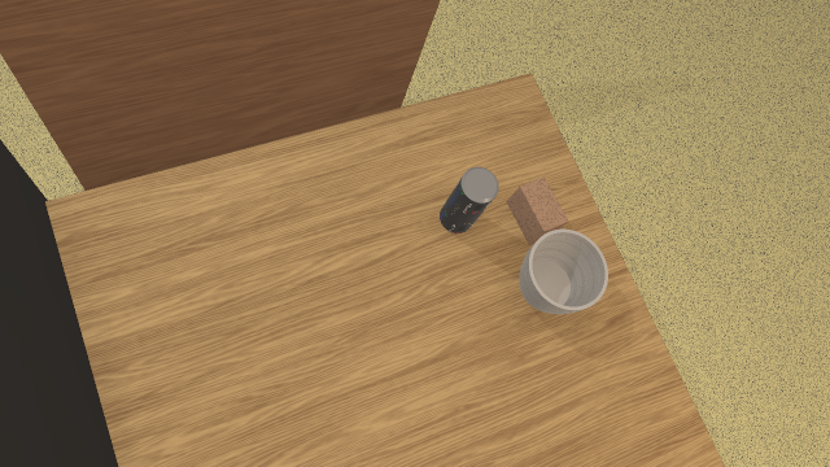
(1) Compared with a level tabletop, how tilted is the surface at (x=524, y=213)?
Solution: 90 deg
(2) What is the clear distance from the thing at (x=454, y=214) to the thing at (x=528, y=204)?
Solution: 6.3 centimeters
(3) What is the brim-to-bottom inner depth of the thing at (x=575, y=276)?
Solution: 8.3 centimeters
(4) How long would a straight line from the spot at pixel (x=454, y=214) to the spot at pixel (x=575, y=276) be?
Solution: 21.7 centimeters
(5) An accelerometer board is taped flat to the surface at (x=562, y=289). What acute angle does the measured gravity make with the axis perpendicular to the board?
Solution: 1 deg
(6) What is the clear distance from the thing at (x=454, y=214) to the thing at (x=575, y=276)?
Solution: 8.5 centimeters
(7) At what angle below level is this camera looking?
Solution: 67 deg
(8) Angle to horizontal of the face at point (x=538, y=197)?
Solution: 0 deg
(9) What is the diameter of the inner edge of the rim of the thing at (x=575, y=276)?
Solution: 10.9 centimeters
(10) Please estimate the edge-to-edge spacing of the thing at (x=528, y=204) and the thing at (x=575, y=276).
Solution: 0.8 centimeters
